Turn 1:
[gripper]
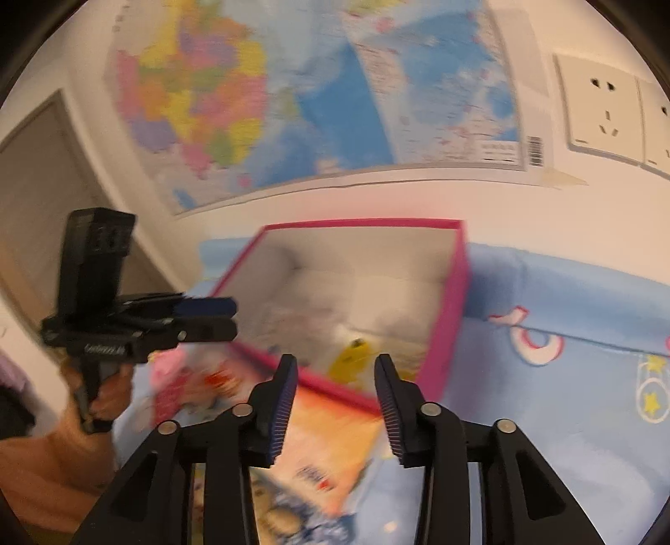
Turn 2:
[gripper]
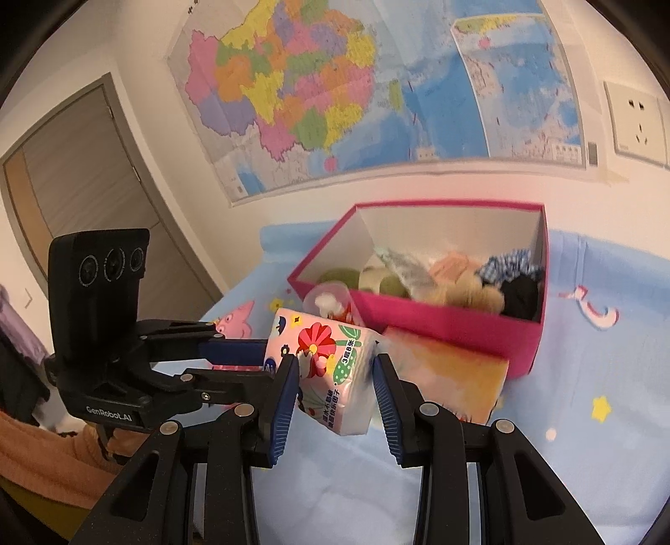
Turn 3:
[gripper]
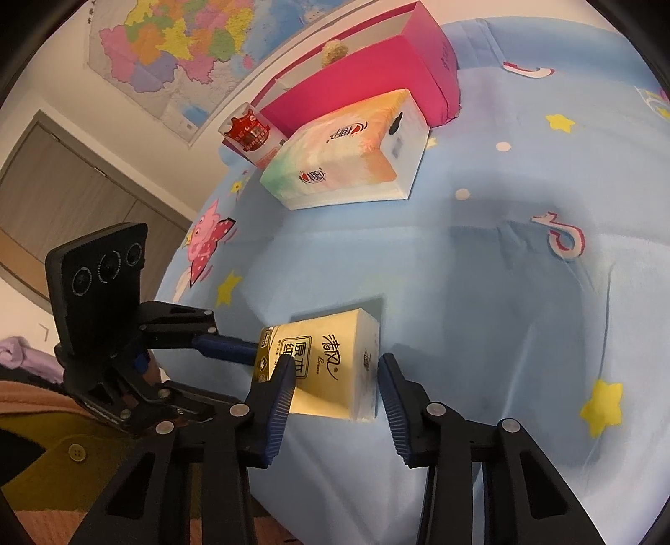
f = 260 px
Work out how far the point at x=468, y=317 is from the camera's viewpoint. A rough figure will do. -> roughly 0.11 metres
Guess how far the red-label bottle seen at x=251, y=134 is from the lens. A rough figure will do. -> roughly 0.20 metres
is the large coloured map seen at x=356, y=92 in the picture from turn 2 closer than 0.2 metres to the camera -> no
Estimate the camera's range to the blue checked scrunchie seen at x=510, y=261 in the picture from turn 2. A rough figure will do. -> roughly 0.23 metres
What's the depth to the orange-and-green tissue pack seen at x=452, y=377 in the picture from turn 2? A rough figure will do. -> roughly 0.18 metres
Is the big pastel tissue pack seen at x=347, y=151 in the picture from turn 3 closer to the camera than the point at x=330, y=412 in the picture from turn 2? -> no
